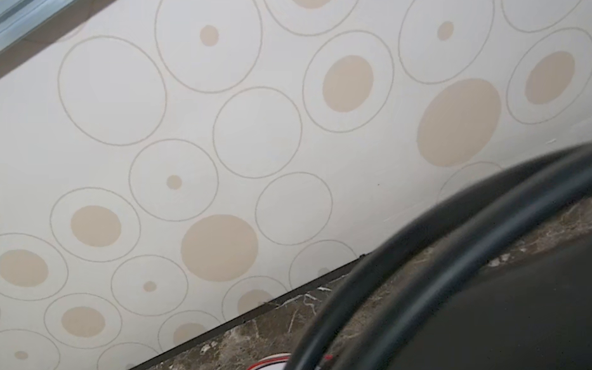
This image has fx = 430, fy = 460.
- distance camera the surface at (426, 286)
Use cm.
- 6.6 centimetres.
- i need the depth for the surface at (92, 329)
Use cm.
- 57.6 centimetres.
- farther from camera: the surface at (172, 257) than the surface at (444, 282)?
- Yep.
- Need depth of the surface at (273, 11) from the camera. Use cm.
- 44.2 centimetres.
- In three-dimensional space, how far apart are the surface at (172, 257) and the surface at (444, 282)? Use cm.
- 52.7 centimetres.
- How far would I have to move to get from the surface at (413, 181) to the surface at (273, 11) in a straight line? Use cm.
- 26.9 centimetres.
